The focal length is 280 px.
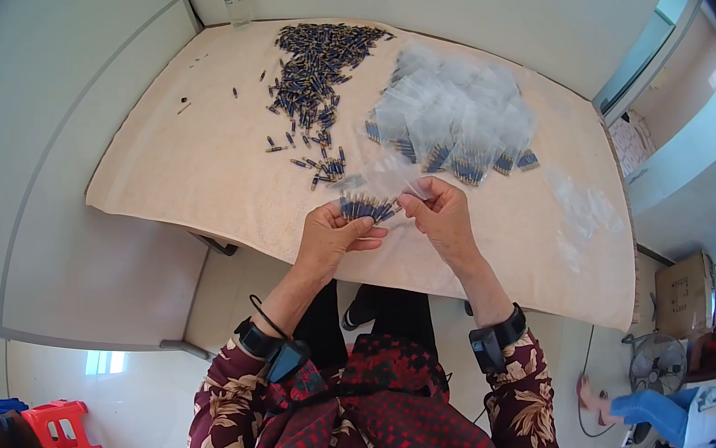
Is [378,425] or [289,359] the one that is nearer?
[378,425]

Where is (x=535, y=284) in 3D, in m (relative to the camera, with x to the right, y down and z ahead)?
(0.300, 0.099, 0.389)

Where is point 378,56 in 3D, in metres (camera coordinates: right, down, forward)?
(0.051, -0.407, 0.582)

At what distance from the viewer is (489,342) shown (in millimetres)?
277

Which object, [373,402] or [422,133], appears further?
[422,133]

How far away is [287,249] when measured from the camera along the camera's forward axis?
1.323 ft

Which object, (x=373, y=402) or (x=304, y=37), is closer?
(x=373, y=402)

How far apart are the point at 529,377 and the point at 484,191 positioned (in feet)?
1.03

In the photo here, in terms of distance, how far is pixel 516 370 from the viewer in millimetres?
286

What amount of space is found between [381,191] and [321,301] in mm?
317

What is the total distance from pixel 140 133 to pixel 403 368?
2.607ft

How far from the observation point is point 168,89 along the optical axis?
21.55 inches

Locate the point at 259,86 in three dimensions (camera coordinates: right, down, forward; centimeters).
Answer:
(-21.5, -30.6, 53.2)

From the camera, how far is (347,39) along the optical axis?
1.899 ft

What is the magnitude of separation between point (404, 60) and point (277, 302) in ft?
1.87

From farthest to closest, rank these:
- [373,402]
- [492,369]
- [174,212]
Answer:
[174,212] → [373,402] → [492,369]

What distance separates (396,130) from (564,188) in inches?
14.76

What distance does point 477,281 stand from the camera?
303mm

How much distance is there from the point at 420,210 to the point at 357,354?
343 mm

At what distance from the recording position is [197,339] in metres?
1.01

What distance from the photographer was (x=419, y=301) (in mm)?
675

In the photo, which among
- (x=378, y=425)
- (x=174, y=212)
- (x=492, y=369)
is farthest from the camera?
(x=174, y=212)

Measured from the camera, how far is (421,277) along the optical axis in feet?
1.29
